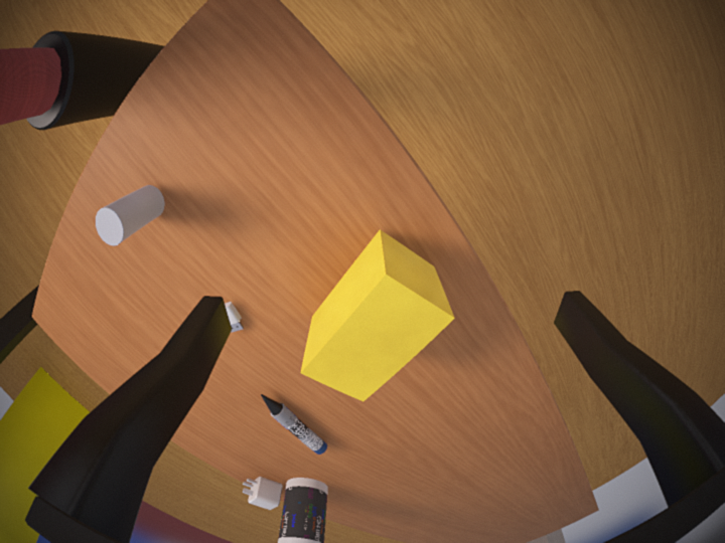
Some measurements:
Prompt: Find the distance between the plug at (x=234, y=317) and the bottle at (x=303, y=512). Use millimetres. Tell me briefly.
Response: Close to 332 mm.

Prompt: The plug at (x=234, y=317) vs the bottle at (x=303, y=512), which is nearer the lens? Tell me briefly.
Response: The plug is nearer.

Prompt: distance from camera to the spot at (x=216, y=66) in millimetres? Tell me briefly.
Response: Roughly 172 mm.

Prompt: Length of the straight line joining the spot at (x=434, y=324) and the marker at (x=295, y=425) in millimetres? Tell me briefly.
Response: The distance is about 227 mm.

Prompt: What's the length of the vector from the cylinder at (x=129, y=214) to the block at (x=376, y=319) in millimetres? Tell me briefly.
Response: Looks like 179 mm.

Prompt: Next, the distance between the spot at (x=388, y=102) and the spot at (x=436, y=298). Use millimetres. Tell me briefly.
Response: ~808 mm

Prompt: What distance is there between the spot at (x=65, y=178) and the spot at (x=464, y=538) in millimetres? Tell me briefly.
Response: They're about 1921 mm apart.

Prompt: The block at (x=376, y=319) is how far from the camera in millimetres? Tell me briefly.
Response: It's about 187 mm away.

